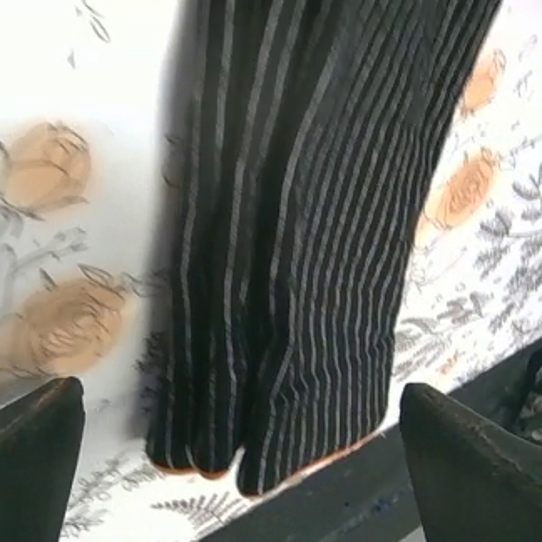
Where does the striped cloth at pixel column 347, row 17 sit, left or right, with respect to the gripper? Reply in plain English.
Right.
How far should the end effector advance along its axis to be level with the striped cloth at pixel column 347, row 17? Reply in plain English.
Still 49 mm.
